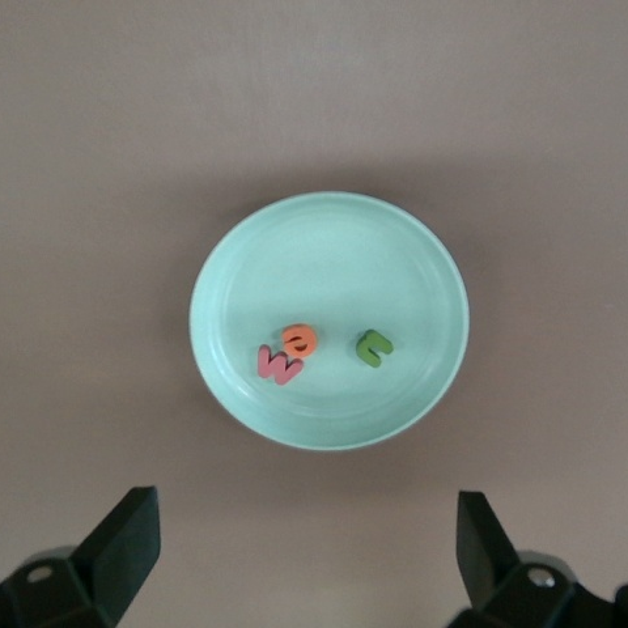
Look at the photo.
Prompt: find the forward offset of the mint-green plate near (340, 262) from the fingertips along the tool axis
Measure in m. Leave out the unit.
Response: 0.215

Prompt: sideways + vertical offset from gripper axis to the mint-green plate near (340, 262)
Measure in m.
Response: right: 0.009 / up: 0.074

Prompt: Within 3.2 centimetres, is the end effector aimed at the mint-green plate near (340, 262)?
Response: Nope.

